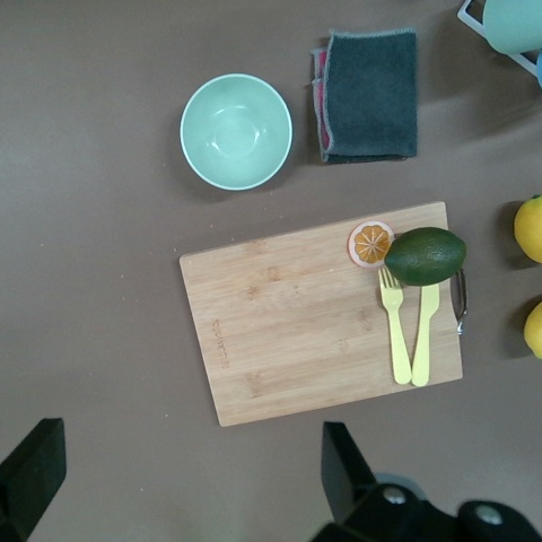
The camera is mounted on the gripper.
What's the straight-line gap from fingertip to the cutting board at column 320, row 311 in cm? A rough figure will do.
Close to 41 cm.

